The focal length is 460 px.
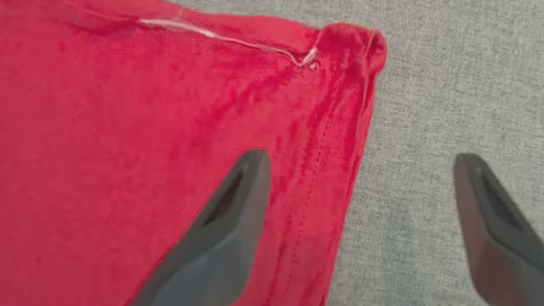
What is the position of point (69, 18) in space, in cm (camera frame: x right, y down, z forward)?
(-7.4, -5.0, 17.9)

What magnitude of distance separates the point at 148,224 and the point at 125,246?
10 millimetres

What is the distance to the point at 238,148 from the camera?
16.8 cm

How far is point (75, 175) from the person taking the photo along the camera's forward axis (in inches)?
6.75

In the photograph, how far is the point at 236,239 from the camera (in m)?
0.085

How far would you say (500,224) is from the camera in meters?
0.079

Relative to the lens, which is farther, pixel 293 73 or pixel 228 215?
pixel 293 73

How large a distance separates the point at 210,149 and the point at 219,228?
3.40 inches

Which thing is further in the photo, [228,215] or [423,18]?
[423,18]

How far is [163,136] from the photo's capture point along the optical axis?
0.171 meters

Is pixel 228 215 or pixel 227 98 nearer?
pixel 228 215

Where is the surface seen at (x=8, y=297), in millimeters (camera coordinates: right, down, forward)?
(-86, 47, 168)

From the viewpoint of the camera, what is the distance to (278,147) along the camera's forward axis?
0.550ft

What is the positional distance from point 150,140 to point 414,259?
0.103 metres

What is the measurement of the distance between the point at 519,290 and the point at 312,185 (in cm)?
10.0

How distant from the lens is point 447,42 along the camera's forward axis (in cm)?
17.5

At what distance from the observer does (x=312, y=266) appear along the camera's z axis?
0.164m

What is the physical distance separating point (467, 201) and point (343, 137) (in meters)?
0.078

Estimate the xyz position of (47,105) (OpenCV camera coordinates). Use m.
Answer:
(-0.078, -0.017, 0.175)

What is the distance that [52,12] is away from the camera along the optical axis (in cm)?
17.9
